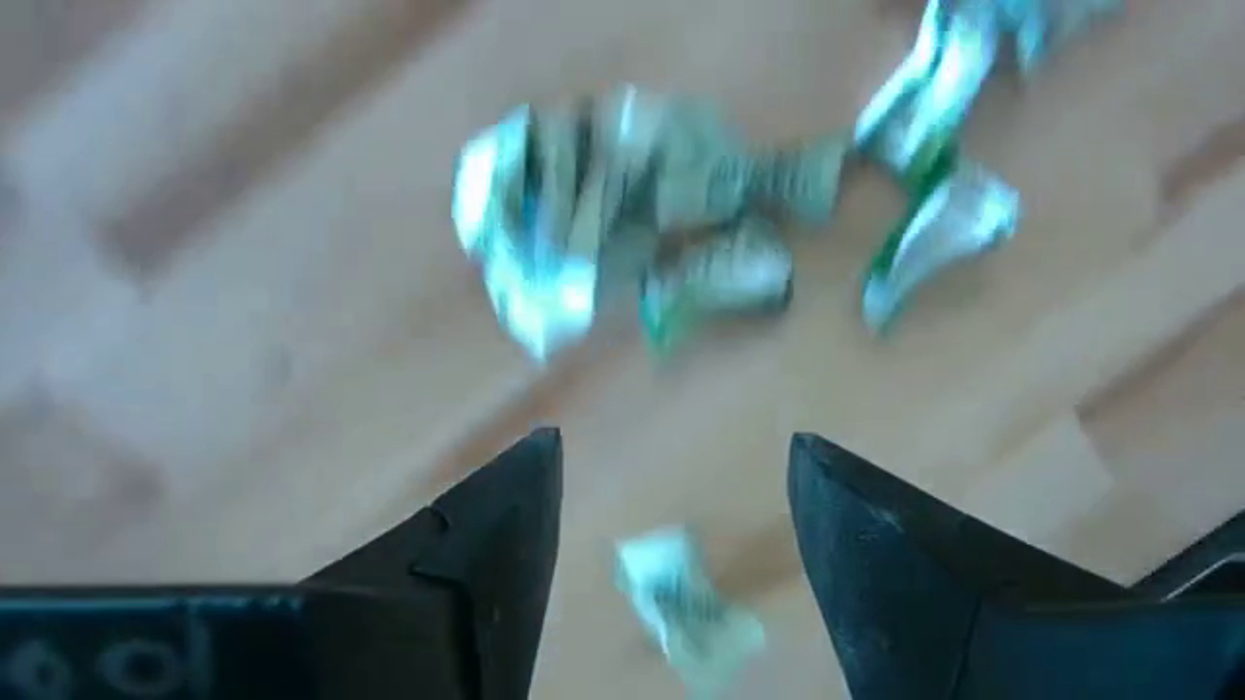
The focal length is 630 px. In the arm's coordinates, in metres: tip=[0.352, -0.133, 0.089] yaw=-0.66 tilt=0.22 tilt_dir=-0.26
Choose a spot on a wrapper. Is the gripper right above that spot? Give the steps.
Wrapper: pixel (707, 632)
Spot straight below the gripper: (604, 345)
Offset right in the image ≈ 0.035 m
Offset up in the image ≈ -0.107 m
Image right, in the arm's axes = (cos(yaw), sin(yaw)) = (cos(-0.66), sin(-0.66)) = (0.790, -0.613)
Image up, in the arm's axes = (-sin(yaw), cos(yaw)) = (0.613, 0.790)
Move = offset right · image right + offset up · image up = 0.035 · (0.790, -0.613) + (-0.107) · (0.613, 0.790) = (-0.038, -0.106) m
Goal = tip + move = (0.352, -0.133) + (-0.038, -0.106) = (0.314, -0.239) m
Distance to move = √((-0.038)² + (-0.106)²) = 0.113 m
Lined up (within 0.02 m)? 0.113 ≥ 0.02, so no
